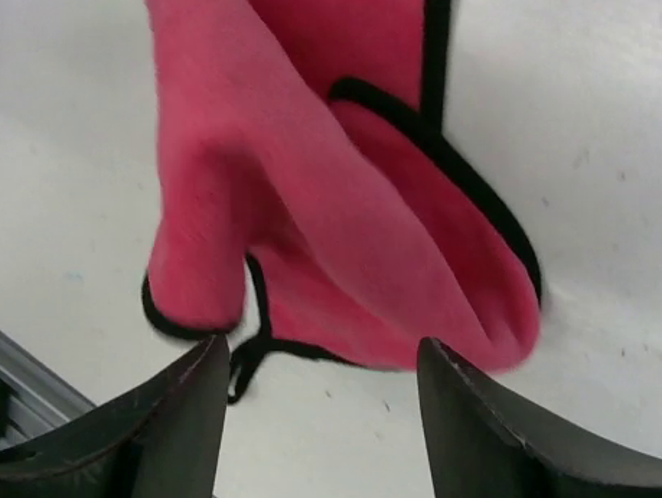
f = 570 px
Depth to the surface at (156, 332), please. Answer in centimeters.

33.4 cm

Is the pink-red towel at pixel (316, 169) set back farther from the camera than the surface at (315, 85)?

no

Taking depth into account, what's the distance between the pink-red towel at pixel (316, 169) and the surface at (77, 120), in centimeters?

20.2 cm

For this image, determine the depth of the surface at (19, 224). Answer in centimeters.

36.8 cm

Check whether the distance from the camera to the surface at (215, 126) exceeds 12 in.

no

